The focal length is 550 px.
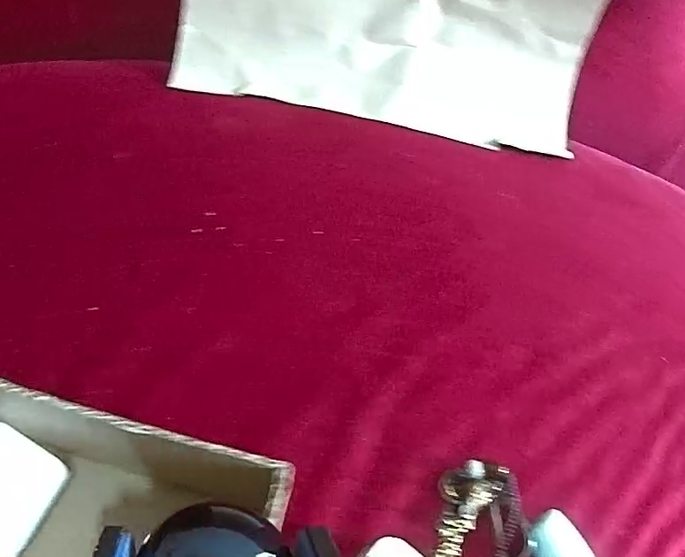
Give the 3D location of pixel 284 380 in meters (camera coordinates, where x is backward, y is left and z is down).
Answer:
(-0.263, 0.028, 0.050)

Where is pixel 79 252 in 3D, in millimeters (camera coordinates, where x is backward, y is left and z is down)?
(-288, 147, -19)

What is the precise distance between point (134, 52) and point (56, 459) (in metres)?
0.358

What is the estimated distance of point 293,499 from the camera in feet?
0.760

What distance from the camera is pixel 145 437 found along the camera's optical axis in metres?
0.176

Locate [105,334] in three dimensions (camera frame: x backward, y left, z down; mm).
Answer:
(-261, 120, 26)

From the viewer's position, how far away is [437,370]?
0.281m

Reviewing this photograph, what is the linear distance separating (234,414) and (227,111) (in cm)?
22.3

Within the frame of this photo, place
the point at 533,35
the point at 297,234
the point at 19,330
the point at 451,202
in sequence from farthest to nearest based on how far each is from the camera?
the point at 533,35 → the point at 451,202 → the point at 297,234 → the point at 19,330

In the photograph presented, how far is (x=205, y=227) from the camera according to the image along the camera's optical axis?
0.309 metres

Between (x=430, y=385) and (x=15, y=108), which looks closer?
(x=430, y=385)

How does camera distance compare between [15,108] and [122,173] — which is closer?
[122,173]

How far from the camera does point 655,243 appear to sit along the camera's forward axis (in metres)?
0.376

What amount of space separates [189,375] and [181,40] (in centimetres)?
26.6

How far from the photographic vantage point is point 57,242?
28.9 cm

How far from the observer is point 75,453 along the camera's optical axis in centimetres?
21.5

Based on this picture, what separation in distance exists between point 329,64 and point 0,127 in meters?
0.249

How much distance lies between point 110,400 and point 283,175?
175 millimetres

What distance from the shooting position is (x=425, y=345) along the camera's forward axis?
0.288 metres

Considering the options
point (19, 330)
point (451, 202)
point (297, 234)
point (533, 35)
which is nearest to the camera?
point (19, 330)

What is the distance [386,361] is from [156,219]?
0.153 meters

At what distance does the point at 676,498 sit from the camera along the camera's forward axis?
26.7 cm

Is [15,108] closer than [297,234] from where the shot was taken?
No
